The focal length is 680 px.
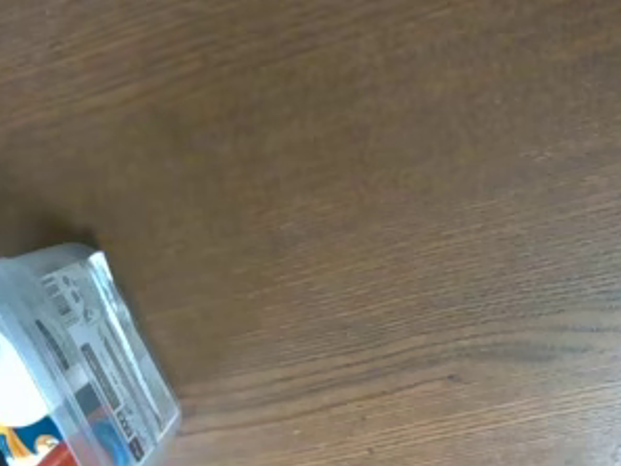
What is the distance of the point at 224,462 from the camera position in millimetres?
358

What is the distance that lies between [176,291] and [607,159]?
0.703ft

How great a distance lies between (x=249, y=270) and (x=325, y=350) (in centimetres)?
5.4

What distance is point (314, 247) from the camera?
328mm

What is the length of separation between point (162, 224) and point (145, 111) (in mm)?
55

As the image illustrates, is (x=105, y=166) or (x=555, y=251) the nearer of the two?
(x=555, y=251)

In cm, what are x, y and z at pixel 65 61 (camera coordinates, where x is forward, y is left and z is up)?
(33.1, 11.7, 8.2)

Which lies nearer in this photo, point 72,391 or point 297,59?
point 72,391

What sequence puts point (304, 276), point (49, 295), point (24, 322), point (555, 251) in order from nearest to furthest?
1. point (24, 322)
2. point (49, 295)
3. point (555, 251)
4. point (304, 276)

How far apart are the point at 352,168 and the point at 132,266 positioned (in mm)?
122

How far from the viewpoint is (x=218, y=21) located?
0.316m

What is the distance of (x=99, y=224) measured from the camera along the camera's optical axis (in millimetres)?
344

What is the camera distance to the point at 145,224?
1.115 feet

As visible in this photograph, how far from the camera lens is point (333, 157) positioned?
12.54 inches

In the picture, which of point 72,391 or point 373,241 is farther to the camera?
point 373,241

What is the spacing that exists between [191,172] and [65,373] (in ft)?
0.368

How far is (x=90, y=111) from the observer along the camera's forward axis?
13.14 inches

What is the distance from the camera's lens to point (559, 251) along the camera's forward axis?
309mm

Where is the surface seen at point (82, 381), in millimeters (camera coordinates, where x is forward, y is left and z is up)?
(274, 91, -59)

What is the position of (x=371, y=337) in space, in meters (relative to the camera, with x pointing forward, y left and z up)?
(0.332, -0.030, -0.051)

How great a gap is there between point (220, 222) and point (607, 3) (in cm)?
20.1

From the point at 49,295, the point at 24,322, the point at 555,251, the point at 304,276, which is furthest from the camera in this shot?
the point at 304,276

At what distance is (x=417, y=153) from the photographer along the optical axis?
0.312m
